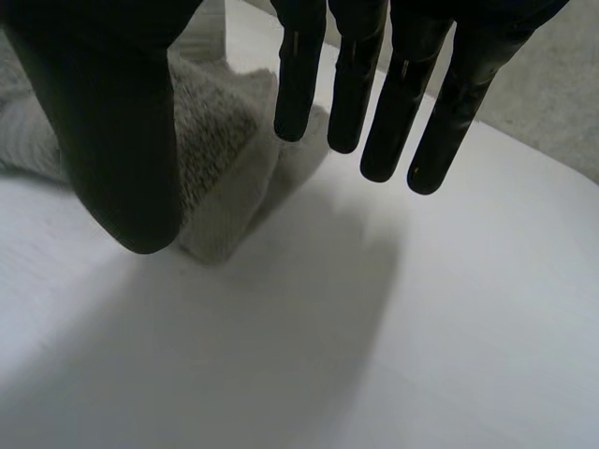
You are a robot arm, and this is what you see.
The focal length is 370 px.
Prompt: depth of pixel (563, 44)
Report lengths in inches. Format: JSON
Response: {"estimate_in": 19.5}

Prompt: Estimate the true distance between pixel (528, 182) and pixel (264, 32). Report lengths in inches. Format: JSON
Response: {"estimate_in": 16.1}

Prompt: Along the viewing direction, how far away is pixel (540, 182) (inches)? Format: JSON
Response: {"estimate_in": 18.9}

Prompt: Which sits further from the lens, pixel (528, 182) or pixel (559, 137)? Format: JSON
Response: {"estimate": "pixel (559, 137)"}

